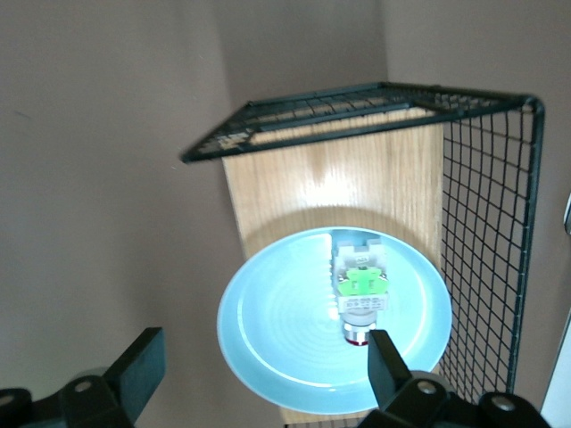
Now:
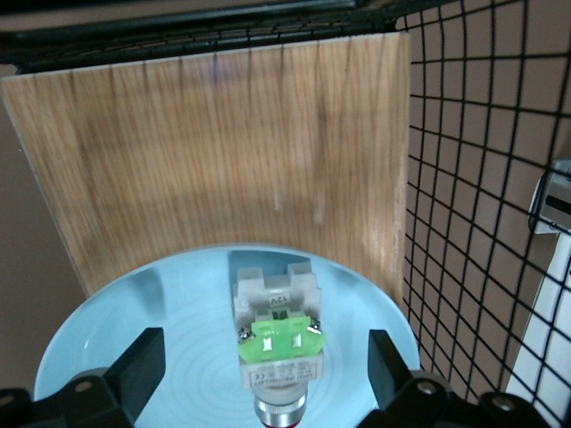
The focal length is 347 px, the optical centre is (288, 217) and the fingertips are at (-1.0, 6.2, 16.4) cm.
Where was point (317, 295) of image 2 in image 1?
[384, 258]
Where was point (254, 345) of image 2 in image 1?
[347, 285]
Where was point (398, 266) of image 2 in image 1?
[437, 245]
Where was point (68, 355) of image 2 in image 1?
[234, 295]
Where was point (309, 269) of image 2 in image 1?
[380, 242]
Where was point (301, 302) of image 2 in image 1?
[375, 262]
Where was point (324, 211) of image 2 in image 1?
[389, 209]
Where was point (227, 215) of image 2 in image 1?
[330, 211]
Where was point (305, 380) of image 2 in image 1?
[376, 310]
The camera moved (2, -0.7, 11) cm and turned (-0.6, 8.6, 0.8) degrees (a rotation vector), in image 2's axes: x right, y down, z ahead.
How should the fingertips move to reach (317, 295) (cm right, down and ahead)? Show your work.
Same point in image 1: (384, 258)
Lens distortion: small
Without the rotation = (384, 258) rotated by (0.6, -8.6, -0.8) degrees = (330, 252)
Parallax in y = 252 - 295 = -43 px
Pixels from centre = 252 - 217 = 35 px
Depth = (focal length × move down - pixels from centre × move ahead) / parallax = (347 × (-0.7) - 35 × 11) / (-43) = (-242.9 - 385) / (-43) = -627.9 / (-43) = 14.6 cm
Right of the camera = (x - centre x) × depth / focal length = (317 - 288) × 14.6 / 347 = 1.2 cm
Down from the camera = (y - centre y) × depth / focal length = (295 - 217) × 14.6 / 347 = 3.3 cm
Offset = (right, down, depth) - fingertips = (1.2, 3.3, 14.6) - (-1.0, 6.2, 16.4) = (2.2, -2.9, -1.8) cm
Is that point where the fingertips would close? no
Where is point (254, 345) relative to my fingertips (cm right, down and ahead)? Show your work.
Same point in image 1: (347, 285)
Lens distortion: small
Without the rotation = (347, 285) rotated by (0.6, -8.6, -0.8) degrees = (295, 280)
Parallax in y = 280 - 345 = -65 px
Pixels from centre = 280 - 217 = 63 px
Depth = (focal length × move down - pixels from centre × move ahead) / parallax = (347 × (-0.7) - 63 × 11) / (-65) = (-242.9 - 693) / (-65) = -935.9 / (-65) = 14.4 cm
Right of the camera = (x - centre x) × depth / focal length = (254 - 288) × 14.4 / 347 = -1.4 cm
Down from the camera = (y - centre y) × depth / focal length = (345 - 217) × 14.4 / 347 = 5.3 cm
Offset = (right, down, depth) - fingertips = (-1.4, 5.3, 14.4) - (-1.0, 6.2, 16.4) = (-0.4, -0.9, -2.0) cm
Is that point where the fingertips would close? maybe
